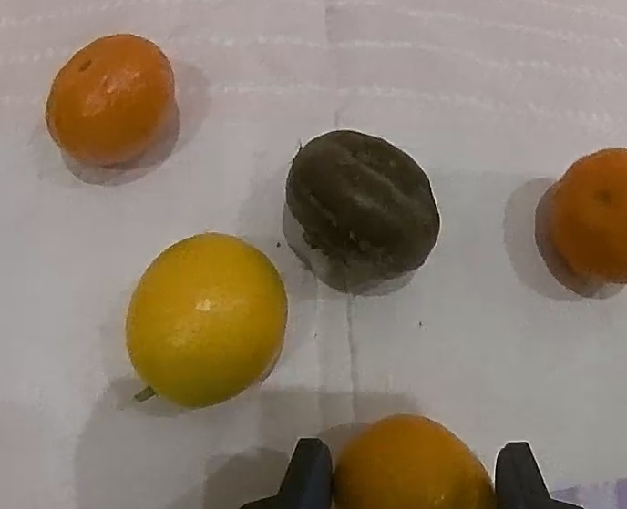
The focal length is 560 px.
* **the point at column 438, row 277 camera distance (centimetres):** 15.3
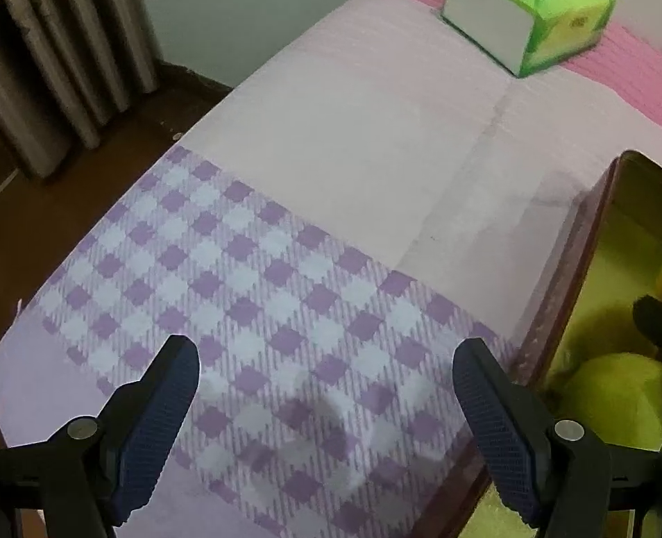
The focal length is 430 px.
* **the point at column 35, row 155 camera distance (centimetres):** 75.8
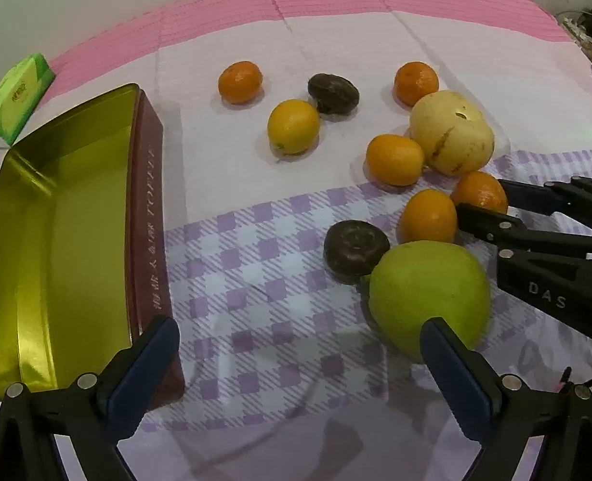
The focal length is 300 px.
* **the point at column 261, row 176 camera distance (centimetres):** 20.2
